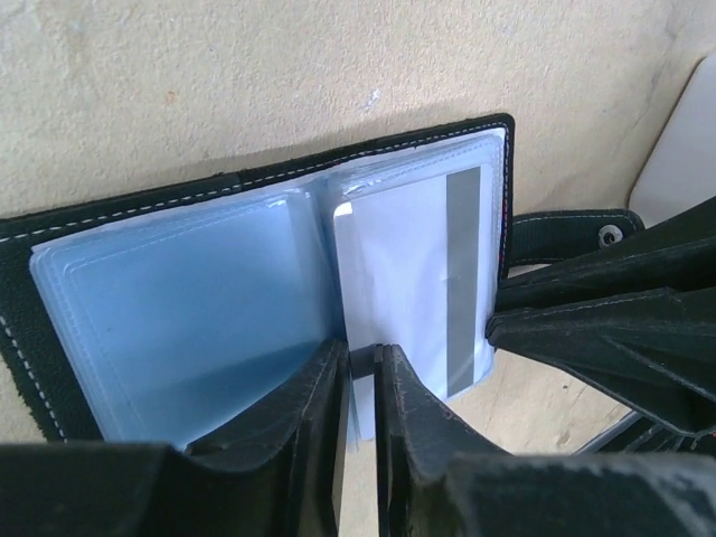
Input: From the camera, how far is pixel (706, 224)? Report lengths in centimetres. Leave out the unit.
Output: 14.1
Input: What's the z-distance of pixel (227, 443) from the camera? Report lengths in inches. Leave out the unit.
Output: 2.9
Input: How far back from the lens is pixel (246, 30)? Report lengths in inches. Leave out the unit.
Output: 4.5
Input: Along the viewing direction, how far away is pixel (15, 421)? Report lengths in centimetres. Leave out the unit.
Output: 12.0
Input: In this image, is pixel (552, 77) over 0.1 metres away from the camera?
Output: yes
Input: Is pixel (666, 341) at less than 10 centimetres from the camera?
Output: no
